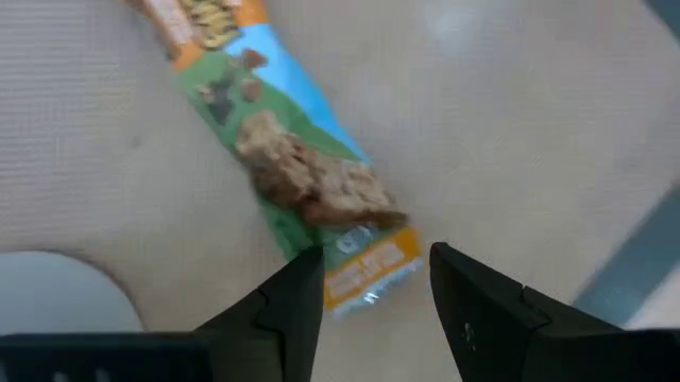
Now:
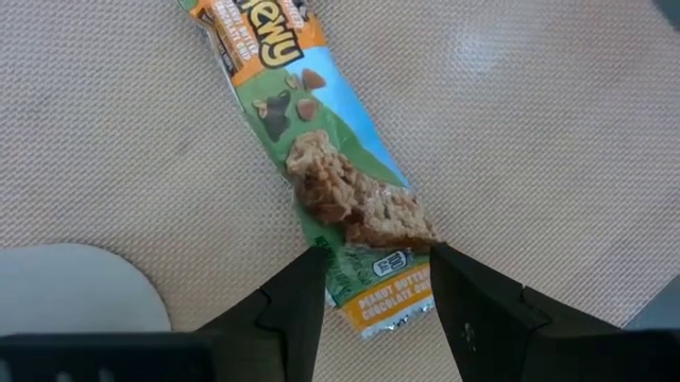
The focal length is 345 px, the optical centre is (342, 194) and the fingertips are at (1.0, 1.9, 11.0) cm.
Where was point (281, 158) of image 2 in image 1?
[230, 142]
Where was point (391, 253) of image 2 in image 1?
[352, 228]
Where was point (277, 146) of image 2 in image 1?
[226, 130]
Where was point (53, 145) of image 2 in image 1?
out of view
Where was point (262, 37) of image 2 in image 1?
[197, 18]
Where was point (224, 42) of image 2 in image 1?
[156, 27]
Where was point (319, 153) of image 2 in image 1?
[267, 134]
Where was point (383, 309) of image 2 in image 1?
[351, 286]
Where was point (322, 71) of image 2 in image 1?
[264, 49]
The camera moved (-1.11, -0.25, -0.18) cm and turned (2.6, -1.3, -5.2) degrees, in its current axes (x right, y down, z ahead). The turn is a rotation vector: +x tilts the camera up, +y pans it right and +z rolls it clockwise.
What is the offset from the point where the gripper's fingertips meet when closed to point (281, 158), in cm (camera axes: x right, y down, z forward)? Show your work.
Match in image 1: (230, 142)
Lens distortion: small
Without the rotation = (230, 142) rotated by (-2.6, 1.3, 5.2) degrees = (244, 149)
Parallax in x = 244 - 281 = -37 px
Pixels from centre = 244 - 342 = -98 px
Depth = (focal length · move right - pixels from centre · move ahead) / parallax = (345 · (-1.11) - (-98) · (-0.18)) / (-37) = (-382.95 - 17.64) / (-37) = -400.59 / (-37) = 10.8 cm
Right of the camera = (x - centre x) · depth / focal length = (281 - 342) · 10.8 / 345 = -1.9 cm
Down from the camera = (y - centre y) · depth / focal length = (158 - 194) · 10.8 / 345 = -1.1 cm
From the fingertips = (right, down, depth) - fingertips = (-1.9, -1.1, 10.8) - (1.0, 1.9, 11.0) = (-2.9, -3.0, -0.2) cm
Between the fingers? no
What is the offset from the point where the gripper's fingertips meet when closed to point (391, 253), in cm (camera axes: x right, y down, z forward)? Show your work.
Match in image 1: (352, 228)
Lens distortion: small
Without the rotation = (352, 228) rotated by (-2.6, 1.3, 5.2) degrees = (356, 245)
Parallax in x = 356 - 391 = -35 px
Pixels from centre = 356 - 342 = 14 px
Depth = (focal length · move right - pixels from centre · move ahead) / parallax = (345 · (-1.11) - 14 · (-0.18)) / (-35) = (-382.95 - (-2.52)) / (-35) = -380.43 / (-35) = 10.9 cm
Right of the camera = (x - centre x) · depth / focal length = (391 - 342) · 10.9 / 345 = 1.5 cm
Down from the camera = (y - centre y) · depth / focal length = (253 - 194) · 10.9 / 345 = 1.9 cm
From the fingertips = (right, down, depth) - fingertips = (1.5, 1.9, 10.9) - (1.0, 1.9, 11.0) = (0.5, 0.0, -0.1) cm
Between the fingers? yes
